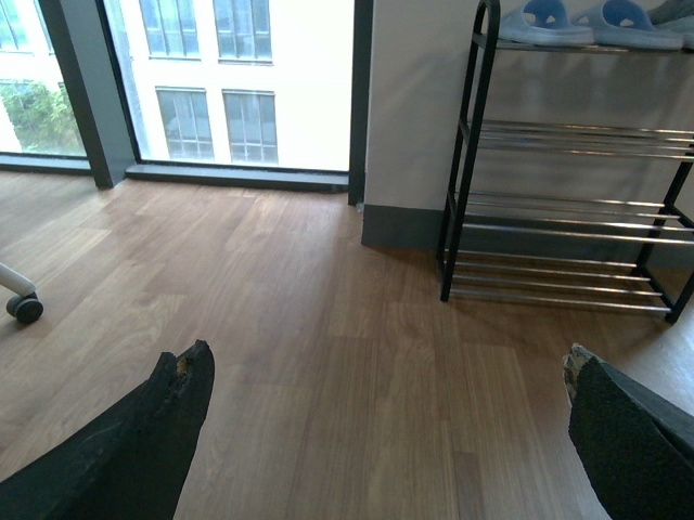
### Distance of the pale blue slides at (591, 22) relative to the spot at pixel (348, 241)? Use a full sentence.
The Euclidean distance from the spot at pixel (348, 241) to the pale blue slides at (591, 22) measures 722 mm.

